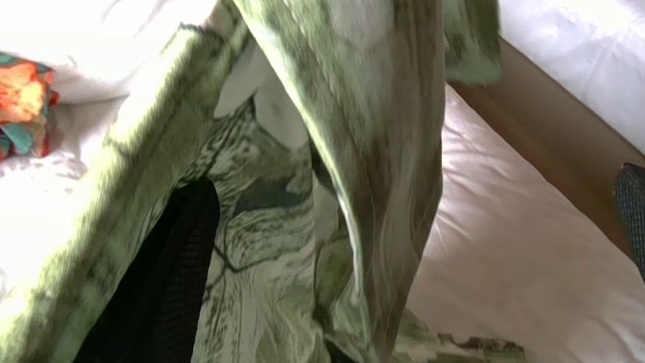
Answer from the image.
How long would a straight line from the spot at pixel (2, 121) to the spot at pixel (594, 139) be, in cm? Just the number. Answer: 132
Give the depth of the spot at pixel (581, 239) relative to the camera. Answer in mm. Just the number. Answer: 690
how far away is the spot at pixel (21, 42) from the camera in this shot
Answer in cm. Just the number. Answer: 76
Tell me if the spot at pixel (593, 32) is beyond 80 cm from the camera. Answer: yep
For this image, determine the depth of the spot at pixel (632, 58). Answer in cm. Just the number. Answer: 117
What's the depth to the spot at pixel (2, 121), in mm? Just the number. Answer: 705
